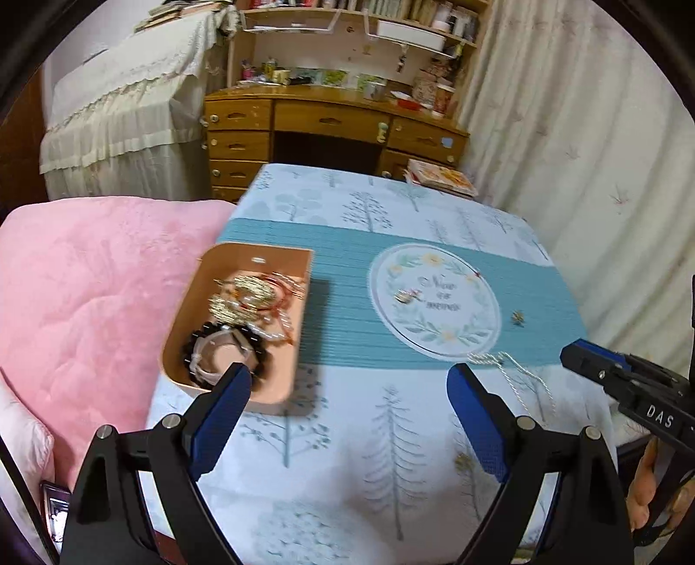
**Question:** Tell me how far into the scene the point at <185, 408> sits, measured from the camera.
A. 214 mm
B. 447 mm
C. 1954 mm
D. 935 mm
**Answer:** A

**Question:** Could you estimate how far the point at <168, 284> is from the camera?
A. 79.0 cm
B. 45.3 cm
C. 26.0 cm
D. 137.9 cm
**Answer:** B

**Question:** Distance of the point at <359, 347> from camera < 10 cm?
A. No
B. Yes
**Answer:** A

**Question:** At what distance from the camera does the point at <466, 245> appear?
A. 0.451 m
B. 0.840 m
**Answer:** A

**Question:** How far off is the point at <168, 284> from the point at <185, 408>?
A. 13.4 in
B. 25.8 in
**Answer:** A

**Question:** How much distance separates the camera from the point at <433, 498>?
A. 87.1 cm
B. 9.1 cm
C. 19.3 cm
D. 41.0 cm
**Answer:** C

